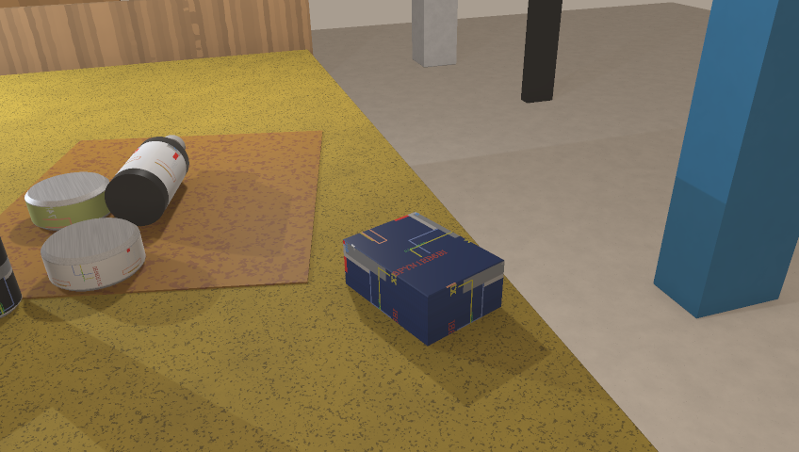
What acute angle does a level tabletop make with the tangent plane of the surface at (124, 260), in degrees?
90

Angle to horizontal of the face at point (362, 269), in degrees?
90

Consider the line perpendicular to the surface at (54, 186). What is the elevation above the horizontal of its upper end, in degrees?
90

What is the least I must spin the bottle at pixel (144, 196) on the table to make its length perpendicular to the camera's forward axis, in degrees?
86

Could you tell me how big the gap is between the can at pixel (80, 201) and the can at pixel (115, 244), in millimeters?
54

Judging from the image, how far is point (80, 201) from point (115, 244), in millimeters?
127

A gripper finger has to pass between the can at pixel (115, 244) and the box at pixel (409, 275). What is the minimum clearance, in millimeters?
198

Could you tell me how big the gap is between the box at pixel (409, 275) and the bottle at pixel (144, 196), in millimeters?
231

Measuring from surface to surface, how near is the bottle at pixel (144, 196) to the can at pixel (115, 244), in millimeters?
42

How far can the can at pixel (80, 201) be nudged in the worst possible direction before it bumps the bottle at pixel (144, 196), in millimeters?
10

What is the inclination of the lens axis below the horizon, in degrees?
28

